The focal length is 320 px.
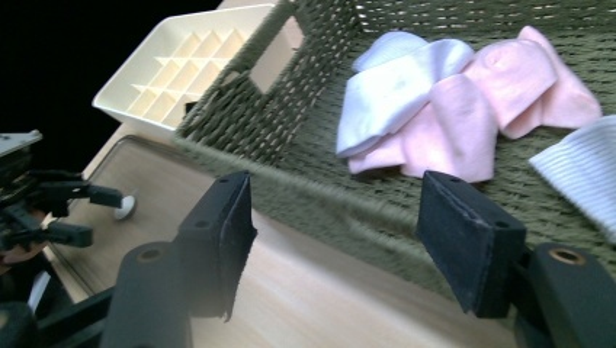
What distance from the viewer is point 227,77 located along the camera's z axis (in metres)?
0.262

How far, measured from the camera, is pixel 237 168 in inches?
7.92

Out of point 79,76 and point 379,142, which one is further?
point 79,76

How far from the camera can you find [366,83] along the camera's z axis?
0.294 meters

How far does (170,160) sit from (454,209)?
1.397 ft

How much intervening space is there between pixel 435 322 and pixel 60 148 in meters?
1.376

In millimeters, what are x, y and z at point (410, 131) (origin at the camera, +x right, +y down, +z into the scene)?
(90, -37, 272)

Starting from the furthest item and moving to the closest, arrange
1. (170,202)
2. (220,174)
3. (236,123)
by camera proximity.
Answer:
(170,202) > (236,123) > (220,174)

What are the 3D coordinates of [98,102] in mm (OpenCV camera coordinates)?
(-328, -113, 492)

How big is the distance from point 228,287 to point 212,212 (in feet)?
0.064

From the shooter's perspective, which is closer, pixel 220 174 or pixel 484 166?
pixel 484 166

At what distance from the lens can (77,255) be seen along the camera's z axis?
0.424m

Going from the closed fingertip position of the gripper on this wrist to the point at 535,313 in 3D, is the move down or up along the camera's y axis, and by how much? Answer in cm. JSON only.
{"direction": "down", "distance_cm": 2.0}

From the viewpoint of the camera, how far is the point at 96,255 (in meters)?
0.407

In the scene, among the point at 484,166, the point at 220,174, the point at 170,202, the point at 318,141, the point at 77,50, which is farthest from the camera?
the point at 77,50

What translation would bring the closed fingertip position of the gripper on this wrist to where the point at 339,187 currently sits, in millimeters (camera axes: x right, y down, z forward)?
(20, 4, 173)

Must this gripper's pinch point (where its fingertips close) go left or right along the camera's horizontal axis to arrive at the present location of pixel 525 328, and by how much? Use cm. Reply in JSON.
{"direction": "right", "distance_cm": 3.6}

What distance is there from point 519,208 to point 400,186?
8.3 centimetres

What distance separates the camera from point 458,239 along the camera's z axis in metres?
0.080

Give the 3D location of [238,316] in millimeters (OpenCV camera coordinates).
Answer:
(-59, 124, 272)

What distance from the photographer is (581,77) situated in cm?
24.0

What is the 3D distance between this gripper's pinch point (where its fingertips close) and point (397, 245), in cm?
7.5

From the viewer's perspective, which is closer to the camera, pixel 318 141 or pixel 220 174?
pixel 220 174

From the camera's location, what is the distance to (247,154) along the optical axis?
0.298 meters

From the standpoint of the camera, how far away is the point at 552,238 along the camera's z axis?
195 millimetres

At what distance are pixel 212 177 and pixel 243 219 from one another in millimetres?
306
